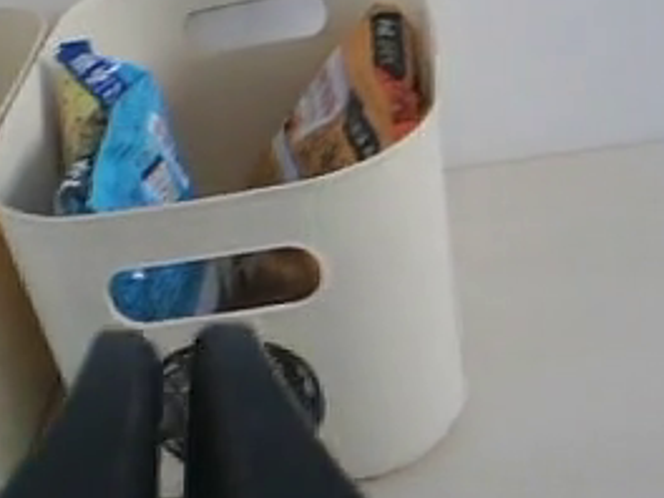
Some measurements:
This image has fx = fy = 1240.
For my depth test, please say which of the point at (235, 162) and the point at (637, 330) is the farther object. the point at (235, 162)
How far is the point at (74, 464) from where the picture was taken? 9.0 centimetres
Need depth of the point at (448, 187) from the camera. 69.2 centimetres
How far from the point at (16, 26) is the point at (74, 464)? 58.6 centimetres
